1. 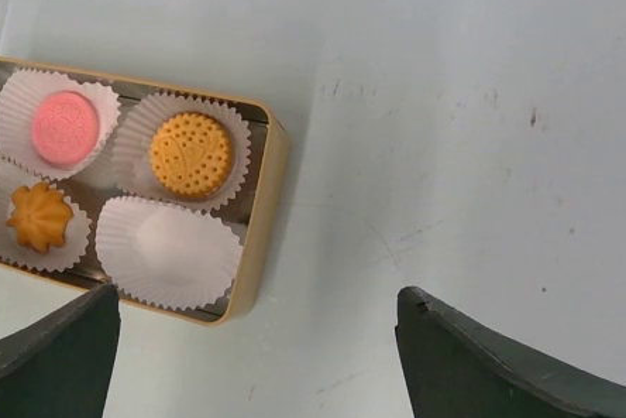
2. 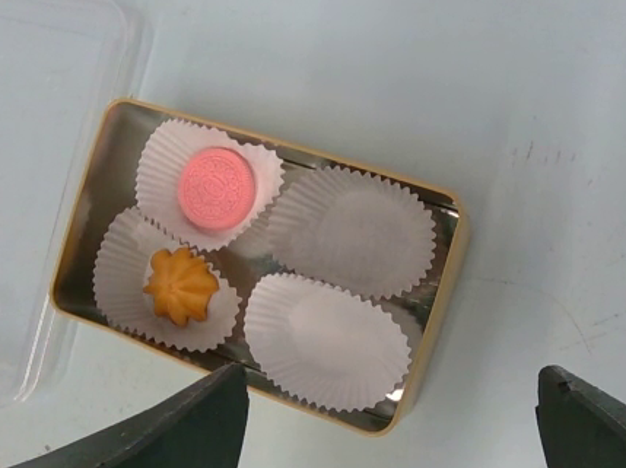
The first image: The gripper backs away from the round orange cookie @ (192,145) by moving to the right.
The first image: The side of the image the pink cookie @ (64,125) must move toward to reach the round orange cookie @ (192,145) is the right.
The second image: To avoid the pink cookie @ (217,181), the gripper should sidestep right.
